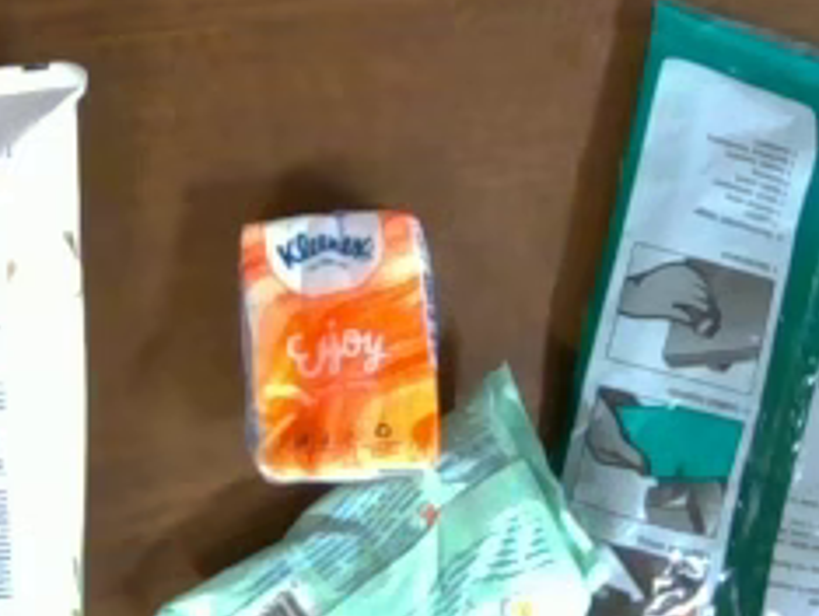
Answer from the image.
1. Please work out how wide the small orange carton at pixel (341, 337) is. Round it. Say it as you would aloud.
Five centimetres
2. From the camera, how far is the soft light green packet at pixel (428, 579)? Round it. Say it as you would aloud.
Thirty-three centimetres
